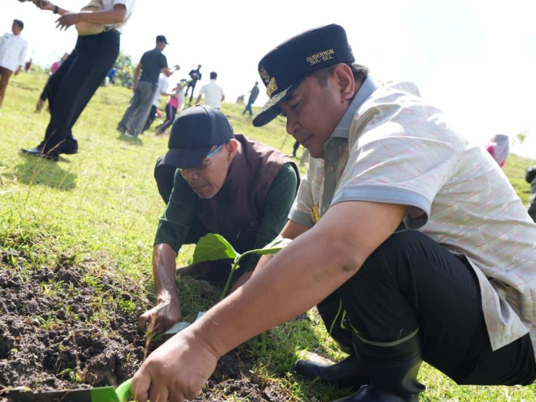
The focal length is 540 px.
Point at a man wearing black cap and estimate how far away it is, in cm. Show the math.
Position in the image: (386, 250)
Edges: (268, 56), (462, 382)
Span in pixels = √((462 - 268)² + (382 - 56)²) = 379 px
Physical span ≈ 88.6 cm
Distance = focal length × physical span / span in pixels = 540 × 88.6 / 379 = 126.2 cm
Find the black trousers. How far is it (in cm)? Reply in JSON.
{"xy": [428, 310], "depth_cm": 127.2}
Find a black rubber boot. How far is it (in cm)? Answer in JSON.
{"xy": [384, 390], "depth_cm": 138.7}
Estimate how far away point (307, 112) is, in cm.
136.4
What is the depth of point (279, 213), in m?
1.96
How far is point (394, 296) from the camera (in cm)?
126.4
